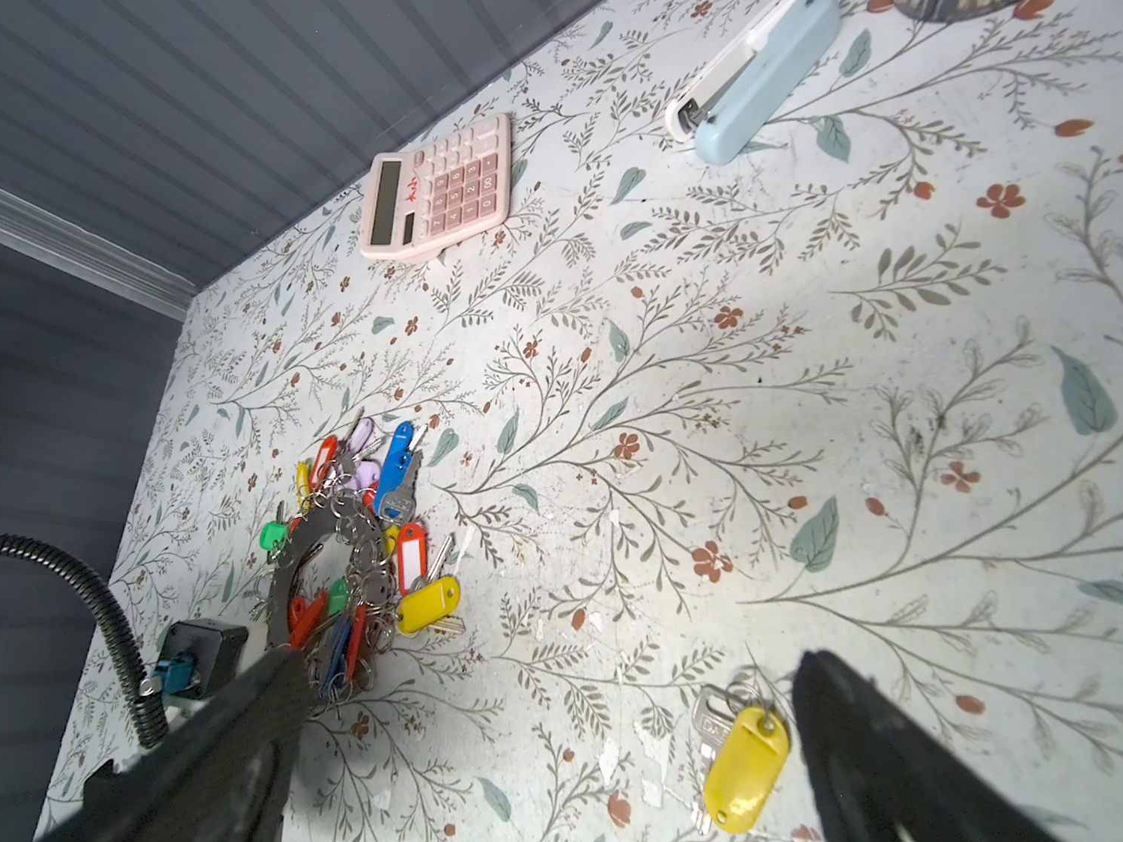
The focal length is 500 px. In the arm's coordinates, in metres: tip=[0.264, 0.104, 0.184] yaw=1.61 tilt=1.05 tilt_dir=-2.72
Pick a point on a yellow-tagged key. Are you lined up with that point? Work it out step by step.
Yellow-tagged key: at (754, 751)
Spot straight below the gripper: (755, 665)
Offset right in the picture ≈ -0.005 m
Offset up in the picture ≈ -0.031 m
Picture right, in the arm's axes = (cos(yaw), sin(yaw)) = (cos(1.61), sin(1.61)) = (-0.039, 0.999)
Picture up, in the arm's axes = (-sin(yaw), cos(yaw)) = (-0.999, -0.039)
Move = offset right × picture right + offset up × picture up = -0.005 × (-0.039, 0.999) + (-0.031) × (-0.999, -0.039) = (0.031, -0.004) m
Target = tip + move = (0.264, 0.104) + (0.031, -0.004) = (0.295, 0.100) m
Length of the move = √(0.031² + (-0.004)²) = 0.031 m
Lined up (within 0.02 m)? 0.031 ≥ 0.02, so no
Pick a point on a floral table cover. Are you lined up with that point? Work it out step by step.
Floral table cover: at (869, 393)
Spot straight below the gripper: (755, 665)
Offset right in the picture ≈ 0.072 m
Offset up in the picture ≈ 0.107 m
Picture right, in the arm's axes = (cos(yaw), sin(yaw)) = (cos(1.61), sin(1.61)) = (-0.039, 0.999)
Picture up, in the arm's axes = (-sin(yaw), cos(yaw)) = (-0.999, -0.039)
Move = offset right × picture right + offset up × picture up = 0.072 × (-0.039, 0.999) + 0.107 × (-0.999, -0.039) = (-0.110, 0.068) m
Target = tip + move = (0.264, 0.104) + (-0.110, 0.068) = (0.154, 0.172) m
Length of the move = √((-0.110)² + 0.068²) = 0.129 m
Lined up (within 0.02 m)? 0.129 ≥ 0.02, so no
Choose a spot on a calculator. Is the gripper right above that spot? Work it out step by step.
Calculator: at (439, 187)
Spot straight below the gripper: (755, 665)
Offset right in the picture ≈ -0.203 m
Offset up in the picture ≈ 0.361 m
Picture right, in the arm's axes = (cos(yaw), sin(yaw)) = (cos(1.61), sin(1.61)) = (-0.039, 0.999)
Picture up, in the arm's axes = (-sin(yaw), cos(yaw)) = (-0.999, -0.039)
Move = offset right × picture right + offset up × picture up = -0.203 × (-0.039, 0.999) + 0.361 × (-0.999, -0.039) = (-0.353, -0.217) m
Target = tip + move = (0.264, 0.104) + (-0.353, -0.217) = (-0.089, -0.113) m
Length of the move = √((-0.353)² + (-0.217)²) = 0.414 m
Lined up (within 0.02 m)? 0.414 ≥ 0.02, so no
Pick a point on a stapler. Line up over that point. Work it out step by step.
Stapler: at (739, 90)
Spot straight below the gripper: (755, 665)
Offset right in the picture ≈ 0.051 m, ignoring height (the point only appears left of the landing spot because of the viewpoint)
Offset up in the picture ≈ 0.286 m
Picture right, in the arm's axes = (cos(yaw), sin(yaw)) = (cos(1.61), sin(1.61)) = (-0.039, 0.999)
Picture up, in the arm's axes = (-sin(yaw), cos(yaw)) = (-0.999, -0.039)
Move = offset right × picture right + offset up × picture up = 0.051 × (-0.039, 0.999) + 0.286 × (-0.999, -0.039) = (-0.288, 0.040) m
Target = tip + move = (0.264, 0.104) + (-0.288, 0.040) = (-0.024, 0.144) m
Length of the move = √((-0.288)² + 0.040²) = 0.291 m
Lined up already (within 0.02 m)? 0.291 ≥ 0.02, so no
